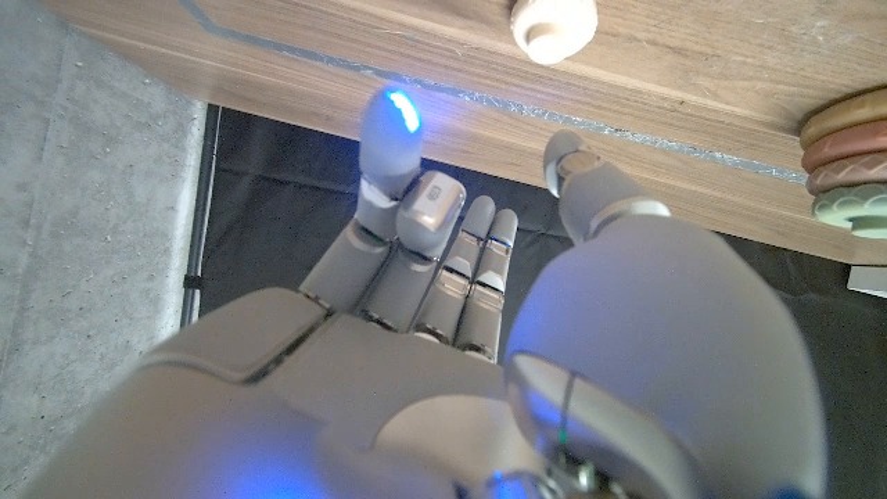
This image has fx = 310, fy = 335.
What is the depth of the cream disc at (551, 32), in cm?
18.4
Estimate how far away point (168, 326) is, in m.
0.60
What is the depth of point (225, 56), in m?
0.34
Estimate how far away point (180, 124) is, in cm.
53.9
